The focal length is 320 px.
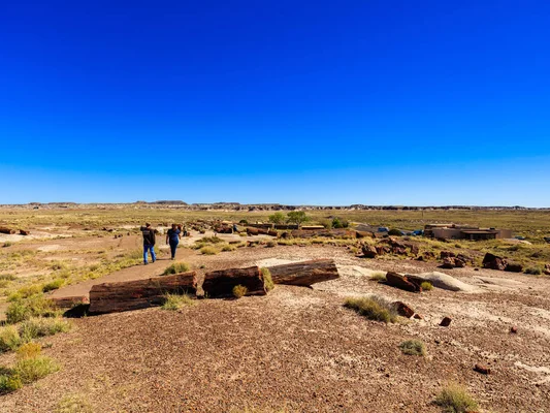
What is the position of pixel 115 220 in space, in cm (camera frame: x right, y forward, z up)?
(-3615, 7453, -326)

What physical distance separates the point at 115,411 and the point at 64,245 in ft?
102

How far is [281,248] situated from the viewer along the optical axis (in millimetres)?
24179

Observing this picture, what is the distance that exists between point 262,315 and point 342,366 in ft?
10.5

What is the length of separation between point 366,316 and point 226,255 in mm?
13306

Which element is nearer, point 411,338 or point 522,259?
point 411,338

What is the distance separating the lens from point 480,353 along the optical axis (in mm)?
7508

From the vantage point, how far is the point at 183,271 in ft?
50.2

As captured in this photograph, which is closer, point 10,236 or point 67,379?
point 67,379

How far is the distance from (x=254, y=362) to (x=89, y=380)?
3.04 m

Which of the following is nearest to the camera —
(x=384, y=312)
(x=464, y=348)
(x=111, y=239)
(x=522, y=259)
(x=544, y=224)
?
(x=464, y=348)

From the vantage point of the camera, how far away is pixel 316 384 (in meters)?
5.92

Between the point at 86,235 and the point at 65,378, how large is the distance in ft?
126

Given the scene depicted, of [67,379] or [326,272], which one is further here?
[326,272]

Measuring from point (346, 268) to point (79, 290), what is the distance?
1205 centimetres

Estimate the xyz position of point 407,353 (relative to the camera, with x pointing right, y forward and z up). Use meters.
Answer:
(3.00, 7.28, -3.35)

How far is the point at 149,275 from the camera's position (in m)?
15.6

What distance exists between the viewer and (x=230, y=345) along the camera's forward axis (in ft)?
24.4

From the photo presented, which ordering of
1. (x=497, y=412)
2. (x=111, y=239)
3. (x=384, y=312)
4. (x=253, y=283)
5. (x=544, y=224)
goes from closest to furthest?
(x=497, y=412) → (x=384, y=312) → (x=253, y=283) → (x=111, y=239) → (x=544, y=224)

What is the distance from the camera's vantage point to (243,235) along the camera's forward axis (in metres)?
36.4

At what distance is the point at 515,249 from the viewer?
30.3 meters

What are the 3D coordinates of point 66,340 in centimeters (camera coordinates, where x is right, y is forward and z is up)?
(-506, 802, -326)

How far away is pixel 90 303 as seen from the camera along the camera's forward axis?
10.0 metres
